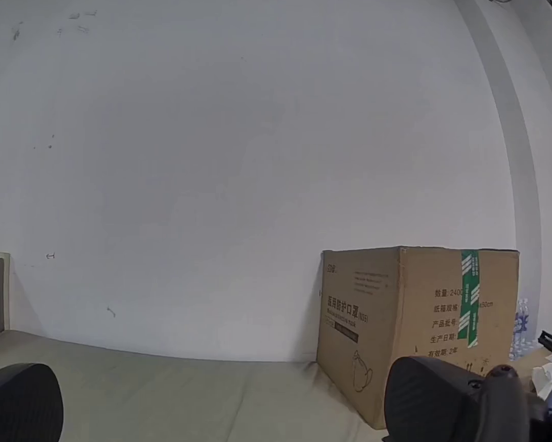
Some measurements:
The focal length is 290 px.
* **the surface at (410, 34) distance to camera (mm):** 1614
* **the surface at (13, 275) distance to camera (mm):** 987
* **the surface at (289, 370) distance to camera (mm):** 1083
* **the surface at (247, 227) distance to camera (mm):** 1246
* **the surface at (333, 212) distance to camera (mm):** 1330
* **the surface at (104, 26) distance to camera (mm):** 1233
